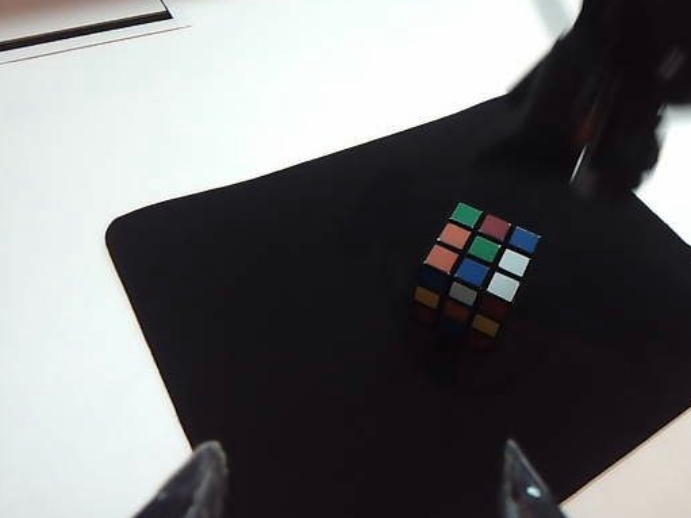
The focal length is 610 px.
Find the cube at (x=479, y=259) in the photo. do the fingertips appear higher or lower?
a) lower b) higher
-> a) lower
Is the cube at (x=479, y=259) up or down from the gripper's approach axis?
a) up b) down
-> b) down
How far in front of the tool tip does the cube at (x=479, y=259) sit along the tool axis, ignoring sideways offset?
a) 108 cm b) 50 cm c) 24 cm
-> c) 24 cm
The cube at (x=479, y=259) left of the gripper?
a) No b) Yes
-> a) No
